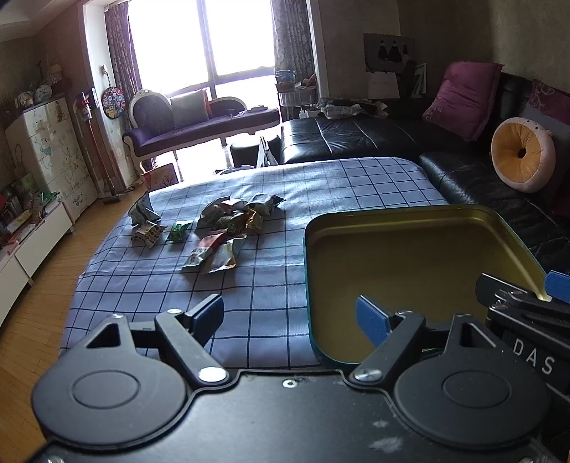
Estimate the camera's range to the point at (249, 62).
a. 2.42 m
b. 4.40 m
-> a. 2.42 m
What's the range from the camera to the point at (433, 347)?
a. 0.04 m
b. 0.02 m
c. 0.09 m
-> c. 0.09 m
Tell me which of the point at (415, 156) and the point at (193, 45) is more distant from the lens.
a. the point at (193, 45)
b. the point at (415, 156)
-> a. the point at (193, 45)
